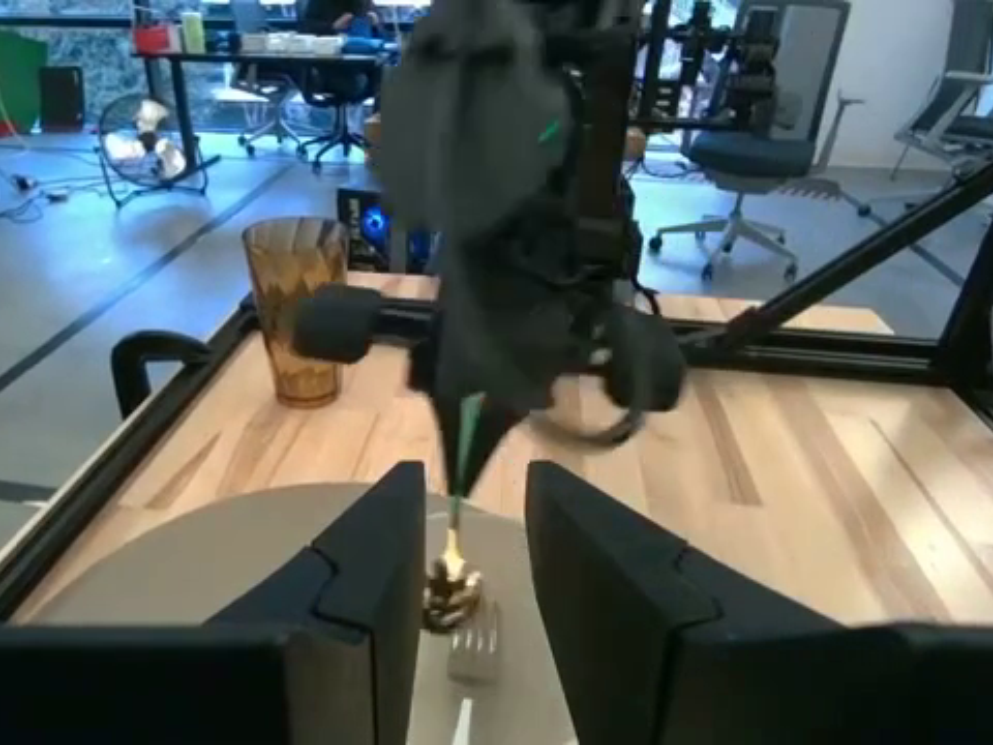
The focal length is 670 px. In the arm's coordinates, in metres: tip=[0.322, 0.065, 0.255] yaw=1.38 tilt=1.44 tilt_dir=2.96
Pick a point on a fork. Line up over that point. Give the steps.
Fork: at (472, 652)
Spot straight below the gripper: below the image
Offset right in the image ≈ 0.008 m
Offset up in the image ≈ 0.183 m
Image right, in the arm's axes = (cos(yaw), sin(yaw)) = (cos(1.38), sin(1.38)) = (0.190, 0.982)
Image up, in the arm's axes = (-sin(yaw), cos(yaw)) = (-0.982, 0.190)
Move = offset right * image right + offset up * image up = 0.008 * (0.190, 0.982) + 0.183 * (-0.982, 0.190) = (-0.178, 0.043) m
Goal = tip + move = (0.322, 0.065) + (-0.178, 0.043) = (0.144, 0.108) m
Length of the move = sqrt((-0.178)^2 + 0.043^2) = 0.183 m
Lined up already (within 0.02 m)? 0.183 >= 0.02, so no
